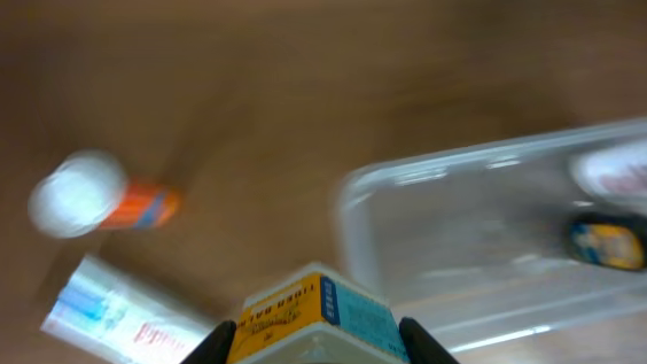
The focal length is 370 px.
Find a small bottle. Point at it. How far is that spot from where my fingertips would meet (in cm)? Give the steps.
Where the fingertips would meet: pixel (317, 339), depth ≈ 9.5 cm
Small bottle: pixel (623, 241), depth ≈ 30.6 cm
Ahead = object depth − fingertip depth = 30.6 − 9.5 = 21.1 cm
Right of the fingertips ≈ 25.2 cm
Down from the fingertips ≈ -0.6 cm
Distance = √(ahead² + right² + down²) = √(21.1² + 25.2² + (-0.6)²) = 32.9 cm
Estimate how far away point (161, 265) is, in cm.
31.9
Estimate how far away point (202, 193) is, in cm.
32.5
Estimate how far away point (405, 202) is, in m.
0.345
